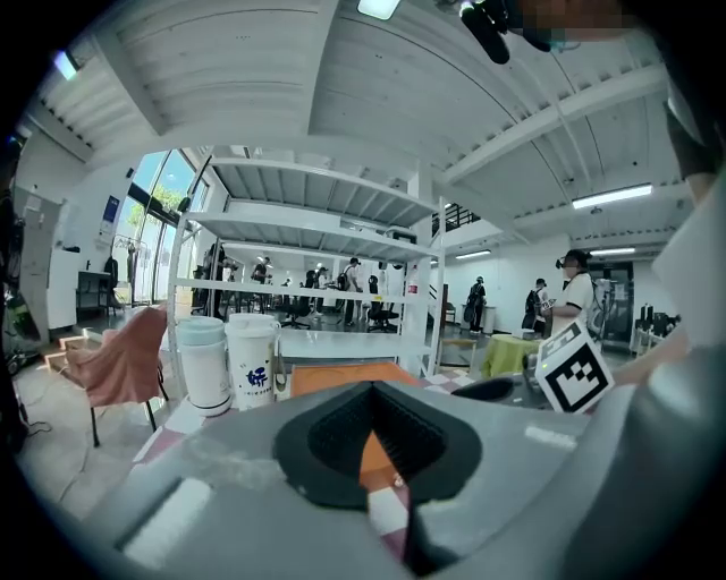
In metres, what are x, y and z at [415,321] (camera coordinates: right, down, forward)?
(0.518, 0.292, 1.772)

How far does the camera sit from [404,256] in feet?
5.110

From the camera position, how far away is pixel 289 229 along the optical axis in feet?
3.437

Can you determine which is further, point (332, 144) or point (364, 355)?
point (332, 144)

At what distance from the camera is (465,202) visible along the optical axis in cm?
217.0

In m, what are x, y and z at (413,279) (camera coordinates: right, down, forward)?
(0.435, -0.138, 1.570)

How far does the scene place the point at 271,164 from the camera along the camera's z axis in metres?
0.860

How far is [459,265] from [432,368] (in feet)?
15.183

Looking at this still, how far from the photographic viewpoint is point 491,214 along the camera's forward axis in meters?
2.407

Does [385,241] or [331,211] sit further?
[331,211]

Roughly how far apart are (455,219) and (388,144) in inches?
144.41

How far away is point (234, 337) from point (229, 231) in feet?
4.363

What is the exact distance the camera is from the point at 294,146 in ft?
4.618

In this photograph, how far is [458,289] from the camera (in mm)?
5059

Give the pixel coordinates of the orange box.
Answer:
[340,376]

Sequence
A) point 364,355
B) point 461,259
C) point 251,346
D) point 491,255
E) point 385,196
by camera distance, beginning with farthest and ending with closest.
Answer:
1. point 461,259
2. point 491,255
3. point 385,196
4. point 364,355
5. point 251,346

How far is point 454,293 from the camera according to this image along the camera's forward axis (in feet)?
17.115

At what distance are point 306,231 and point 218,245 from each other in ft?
3.033
